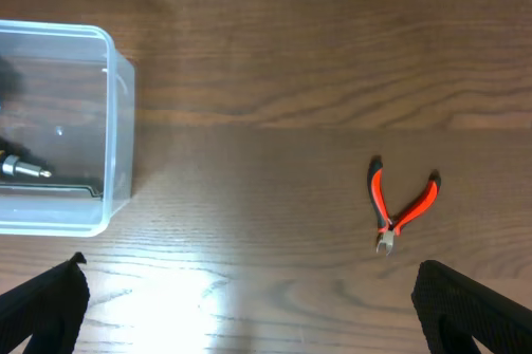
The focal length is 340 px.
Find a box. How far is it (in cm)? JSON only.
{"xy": [58, 70], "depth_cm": 39.1}
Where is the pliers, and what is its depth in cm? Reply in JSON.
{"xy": [390, 224], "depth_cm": 40.0}
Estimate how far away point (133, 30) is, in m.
0.390
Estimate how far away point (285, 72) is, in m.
0.395
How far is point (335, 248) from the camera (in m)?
0.408
